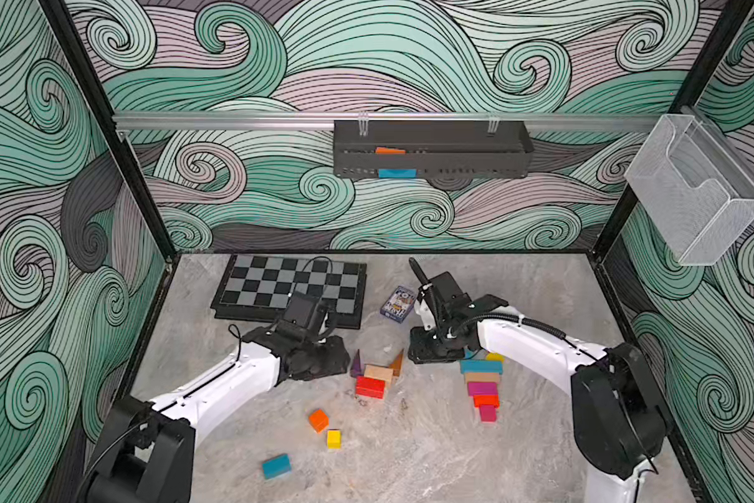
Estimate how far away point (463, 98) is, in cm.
95.2
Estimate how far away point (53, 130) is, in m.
0.823
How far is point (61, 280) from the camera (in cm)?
84.0
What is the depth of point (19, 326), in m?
0.734
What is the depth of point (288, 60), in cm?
89.2
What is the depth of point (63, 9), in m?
0.805
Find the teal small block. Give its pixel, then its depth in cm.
(281, 464), 85.7 cm
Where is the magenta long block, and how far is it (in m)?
(475, 388), 0.979 m
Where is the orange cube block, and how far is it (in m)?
(319, 421), 0.901 m
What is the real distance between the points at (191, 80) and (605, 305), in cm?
108.2
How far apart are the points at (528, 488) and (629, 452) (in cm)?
39.1
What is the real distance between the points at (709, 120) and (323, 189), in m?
0.821
